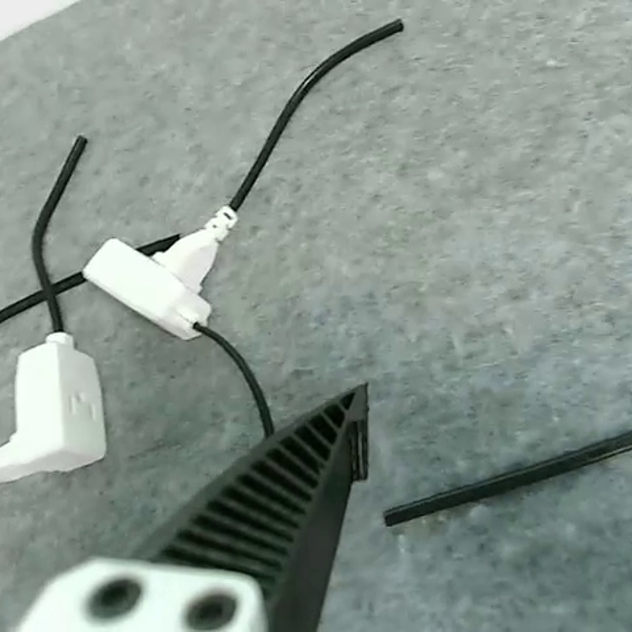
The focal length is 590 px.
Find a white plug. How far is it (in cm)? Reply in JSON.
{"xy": [59, 427], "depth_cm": 22.7}
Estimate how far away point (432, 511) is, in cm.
20.1
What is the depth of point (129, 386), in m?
0.26
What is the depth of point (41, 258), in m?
0.29
